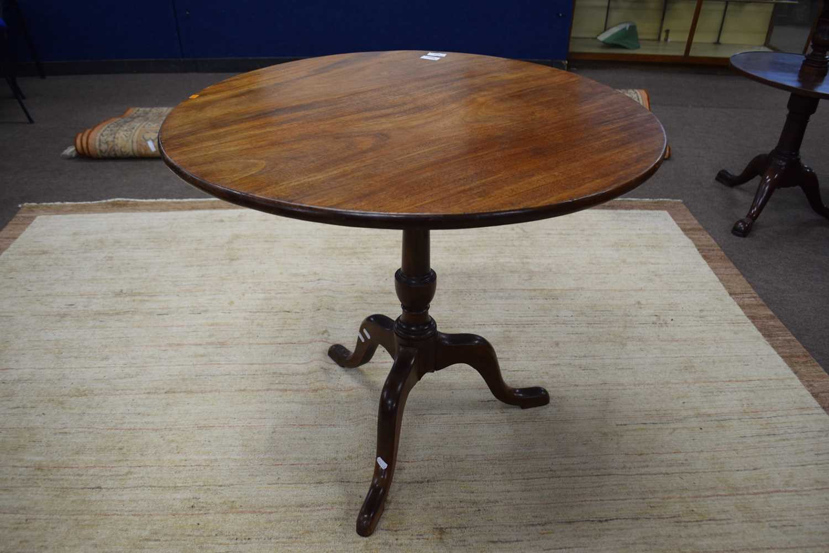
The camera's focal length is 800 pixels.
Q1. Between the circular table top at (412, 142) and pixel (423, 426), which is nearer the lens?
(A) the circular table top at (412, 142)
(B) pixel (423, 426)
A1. A

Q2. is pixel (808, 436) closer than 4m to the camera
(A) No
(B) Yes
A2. B

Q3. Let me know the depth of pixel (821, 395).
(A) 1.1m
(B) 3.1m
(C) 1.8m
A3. C

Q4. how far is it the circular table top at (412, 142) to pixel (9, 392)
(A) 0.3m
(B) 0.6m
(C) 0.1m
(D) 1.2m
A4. D

